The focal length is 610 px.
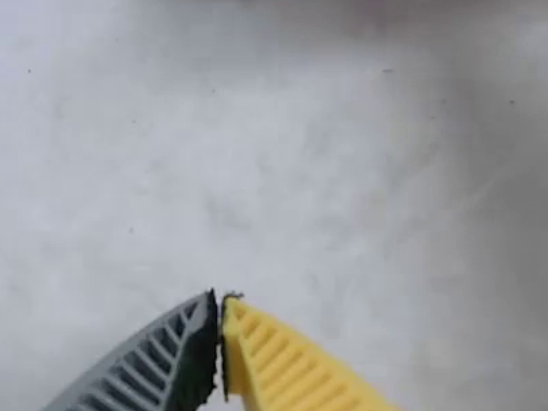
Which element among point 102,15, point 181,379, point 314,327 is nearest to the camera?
point 181,379

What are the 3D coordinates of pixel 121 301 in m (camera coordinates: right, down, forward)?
(-0.043, 0.027, 0.173)

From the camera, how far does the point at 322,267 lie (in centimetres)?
16.7

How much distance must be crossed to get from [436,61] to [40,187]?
12.9 centimetres

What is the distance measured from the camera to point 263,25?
203 millimetres

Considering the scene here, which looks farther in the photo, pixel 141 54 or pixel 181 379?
pixel 141 54

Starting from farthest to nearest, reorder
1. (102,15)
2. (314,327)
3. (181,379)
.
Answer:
(102,15) > (314,327) > (181,379)

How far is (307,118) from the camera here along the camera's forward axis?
0.613 ft

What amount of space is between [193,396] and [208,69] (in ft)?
0.390

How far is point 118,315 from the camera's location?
0.562 ft

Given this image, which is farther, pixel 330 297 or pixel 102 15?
pixel 102 15

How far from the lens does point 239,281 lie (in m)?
0.170

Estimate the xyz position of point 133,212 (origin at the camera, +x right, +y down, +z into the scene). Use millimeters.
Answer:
(-42, 2, 183)

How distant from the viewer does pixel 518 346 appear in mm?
152

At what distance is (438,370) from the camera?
0.500 feet

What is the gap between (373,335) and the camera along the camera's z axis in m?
0.158

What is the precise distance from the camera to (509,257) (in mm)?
161

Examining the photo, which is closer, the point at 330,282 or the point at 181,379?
the point at 181,379

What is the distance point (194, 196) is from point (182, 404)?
0.086 metres

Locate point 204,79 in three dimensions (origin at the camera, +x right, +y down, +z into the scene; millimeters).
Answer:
(-23, -41, 199)

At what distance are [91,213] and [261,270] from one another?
5.7 centimetres

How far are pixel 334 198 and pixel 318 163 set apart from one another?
12 millimetres

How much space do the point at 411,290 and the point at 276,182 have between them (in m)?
0.050
